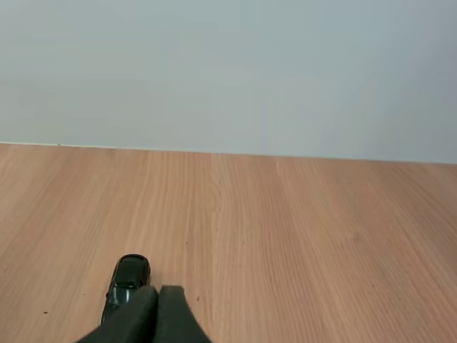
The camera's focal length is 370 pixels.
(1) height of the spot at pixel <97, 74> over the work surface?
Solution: about 9.5 cm
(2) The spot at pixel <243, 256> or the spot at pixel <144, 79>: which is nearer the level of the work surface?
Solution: the spot at pixel <243, 256>
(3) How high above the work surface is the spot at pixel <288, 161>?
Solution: about 0.0 cm
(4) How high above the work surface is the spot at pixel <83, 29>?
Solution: about 14.3 cm
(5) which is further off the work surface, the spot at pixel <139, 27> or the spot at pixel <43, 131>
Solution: the spot at pixel <139, 27>
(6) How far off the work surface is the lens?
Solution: about 22.5 cm
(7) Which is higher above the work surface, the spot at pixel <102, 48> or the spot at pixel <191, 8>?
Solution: the spot at pixel <191, 8>
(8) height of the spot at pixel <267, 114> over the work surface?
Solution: about 5.5 cm
